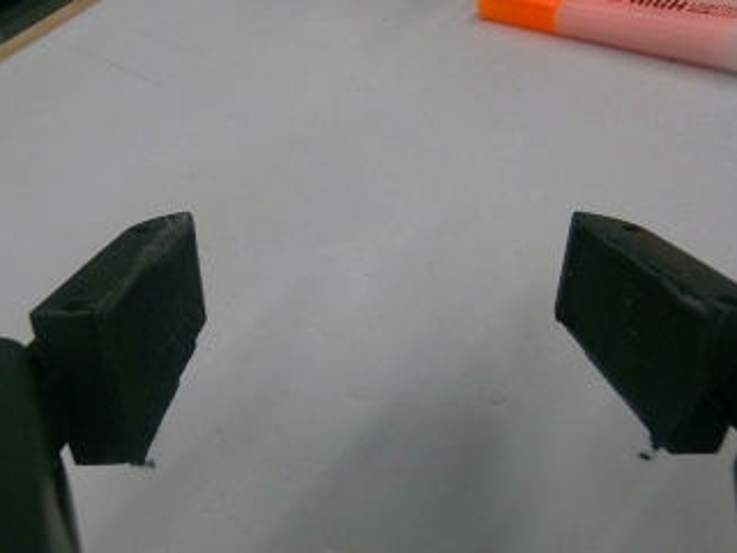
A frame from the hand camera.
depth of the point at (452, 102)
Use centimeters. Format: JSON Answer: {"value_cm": 19.9}
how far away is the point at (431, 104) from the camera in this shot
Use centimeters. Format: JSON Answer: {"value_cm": 20.0}
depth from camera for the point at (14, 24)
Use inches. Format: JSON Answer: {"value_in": 51.3}
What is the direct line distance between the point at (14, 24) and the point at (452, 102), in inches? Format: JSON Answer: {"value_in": 63.0}
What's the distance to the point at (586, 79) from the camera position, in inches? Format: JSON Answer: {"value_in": 7.5}
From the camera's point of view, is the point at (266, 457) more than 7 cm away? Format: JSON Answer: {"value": true}
